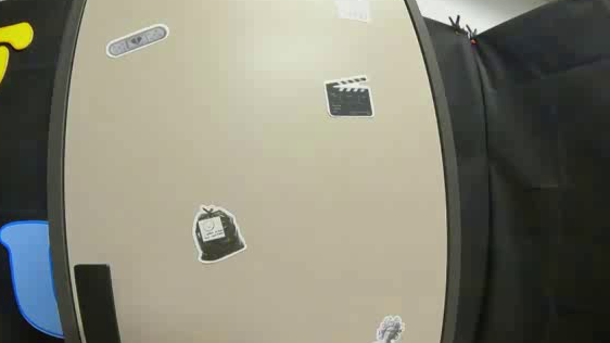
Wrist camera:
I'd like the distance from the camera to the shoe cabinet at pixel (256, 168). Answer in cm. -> It's about 28.0 cm away.
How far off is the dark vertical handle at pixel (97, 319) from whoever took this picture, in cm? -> Roughly 22.1 cm from the viewpoint.
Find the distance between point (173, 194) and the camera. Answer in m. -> Somewhere near 0.260 m.
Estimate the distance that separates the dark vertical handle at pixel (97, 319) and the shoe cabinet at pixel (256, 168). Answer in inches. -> That's roughly 7.5 in.
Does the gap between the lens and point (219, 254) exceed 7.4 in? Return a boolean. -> true
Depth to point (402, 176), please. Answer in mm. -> Maybe 312 mm.
